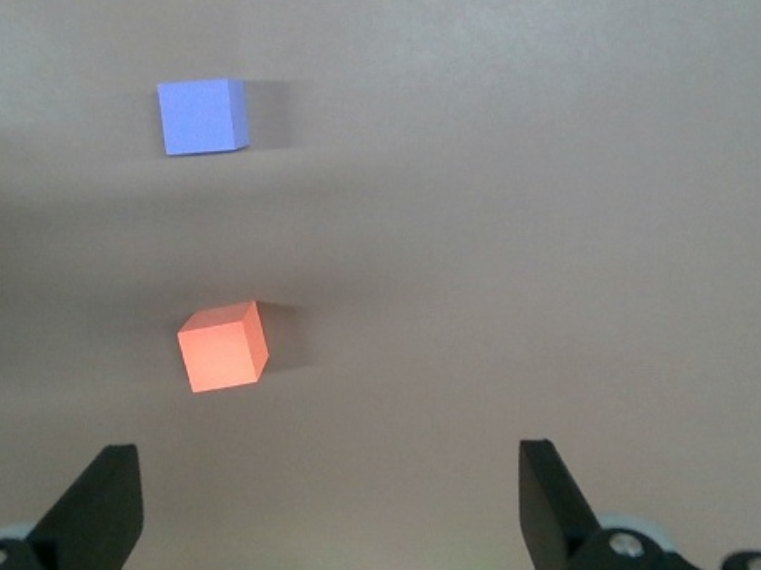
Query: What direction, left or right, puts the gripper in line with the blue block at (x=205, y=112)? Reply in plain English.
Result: Horizontally, the blue block at (x=205, y=112) is offset from the gripper to the left.
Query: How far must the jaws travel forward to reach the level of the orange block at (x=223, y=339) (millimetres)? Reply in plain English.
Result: Projected onto the approach axis, the distance from the fingertips to the orange block at (x=223, y=339) comes to 408 mm.
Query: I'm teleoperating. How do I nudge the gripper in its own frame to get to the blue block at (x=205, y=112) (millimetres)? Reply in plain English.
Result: The hand-frame displacement from the fingertips to the blue block at (x=205, y=112) is 125 mm to the left, 104 mm up and 385 mm forward.
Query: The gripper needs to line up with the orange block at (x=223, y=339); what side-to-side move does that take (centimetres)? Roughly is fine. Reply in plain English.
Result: The side offset from the fingertips to the orange block at (x=223, y=339) works out to 12 cm to the left.
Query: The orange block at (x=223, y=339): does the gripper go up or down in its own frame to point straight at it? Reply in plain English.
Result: In gripper coordinates, the vertical direction toward the orange block at (x=223, y=339) is down.
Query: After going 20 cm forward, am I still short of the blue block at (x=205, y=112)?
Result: Yes
